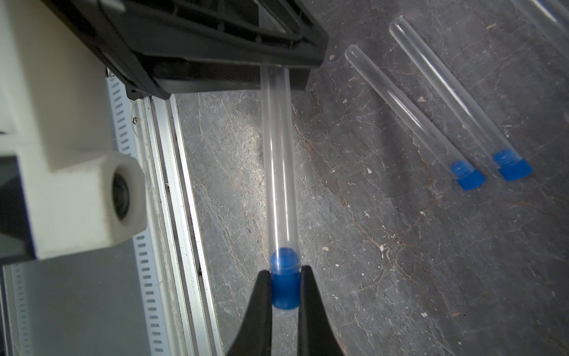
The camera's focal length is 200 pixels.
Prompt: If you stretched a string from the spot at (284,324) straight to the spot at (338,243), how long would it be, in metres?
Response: ~0.111 m

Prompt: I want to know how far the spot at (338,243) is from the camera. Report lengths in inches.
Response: ~8.3 in

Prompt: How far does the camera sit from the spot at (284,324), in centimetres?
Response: ~23.0 cm

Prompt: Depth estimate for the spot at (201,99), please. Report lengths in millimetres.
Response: ~267 mm

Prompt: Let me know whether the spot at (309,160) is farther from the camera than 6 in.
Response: yep

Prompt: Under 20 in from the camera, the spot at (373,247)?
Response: yep

